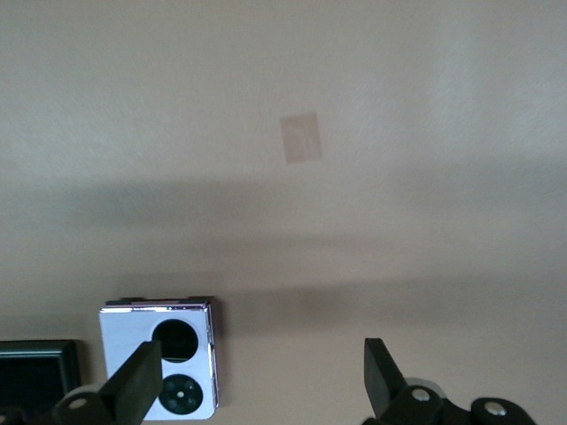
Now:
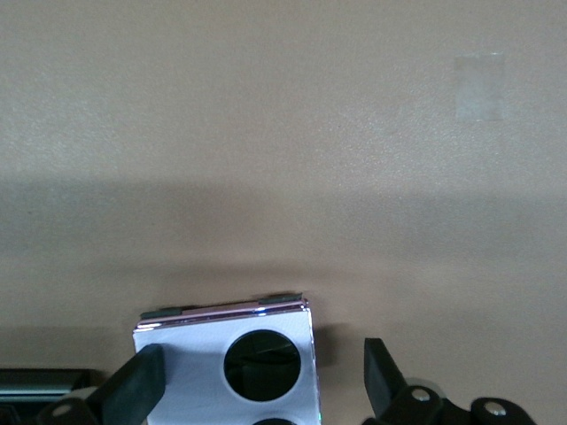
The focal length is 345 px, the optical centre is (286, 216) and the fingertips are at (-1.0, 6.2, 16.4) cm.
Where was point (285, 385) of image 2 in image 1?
[188, 354]
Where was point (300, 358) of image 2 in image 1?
[198, 338]
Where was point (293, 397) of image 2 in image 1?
[194, 362]
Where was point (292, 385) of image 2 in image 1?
[193, 355]
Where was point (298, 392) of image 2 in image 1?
[196, 360]
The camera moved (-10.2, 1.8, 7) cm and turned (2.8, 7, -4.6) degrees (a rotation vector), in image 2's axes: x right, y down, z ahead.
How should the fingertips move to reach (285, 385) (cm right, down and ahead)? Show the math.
In image 1: (188, 354)
Lens distortion: small
With the camera's turn undone = (188, 354) rotated by (-2.8, -7, 4.6) degrees = (125, 370)
Shift in x = 125 - 285 = -160 px
Pixels from centre = 125 - 286 = -161 px
Depth = (focal length * move right - pixels from centre * move ahead) / shift = (345 * (-10.2) - (-161) * 7) / (-160) = (-3519 - (-1127)) / (-160) = -2392 / (-160) = 14.9 cm
Right of the camera = (x - centre x) * depth / focal length = (285 - 286) * 14.9 / 345 = 0.0 cm
Down from the camera = (y - centre y) * depth / focal length = (385 - 216) * 14.9 / 345 = 7.3 cm
Offset = (right, down, depth) - fingertips = (0.0, 7.3, 14.9) - (-1.0, 6.2, 16.4) = (1.0, 1.1, -1.5) cm
Between the fingers? maybe
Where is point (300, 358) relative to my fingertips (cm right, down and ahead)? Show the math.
In image 1: (198, 338)
Lens distortion: small
With the camera's turn undone = (198, 338) rotated by (-2.8, -7, 4.6) degrees = (138, 353)
Shift in x = 138 - 300 = -162 px
Pixels from centre = 138 - 286 = -148 px
Depth = (focal length * move right - pixels from centre * move ahead) / shift = (345 * (-10.2) - (-148) * 7) / (-162) = (-3519 - (-1036)) / (-162) = -2483 / (-162) = 15.3 cm
Right of the camera = (x - centre x) * depth / focal length = (300 - 286) * 15.3 / 345 = 0.6 cm
Down from the camera = (y - centre y) * depth / focal length = (358 - 216) * 15.3 / 345 = 6.3 cm
Offset = (right, down, depth) - fingertips = (0.6, 6.3, 15.3) - (-1.0, 6.2, 16.4) = (1.6, 0.1, -1.1) cm
Between the fingers? yes
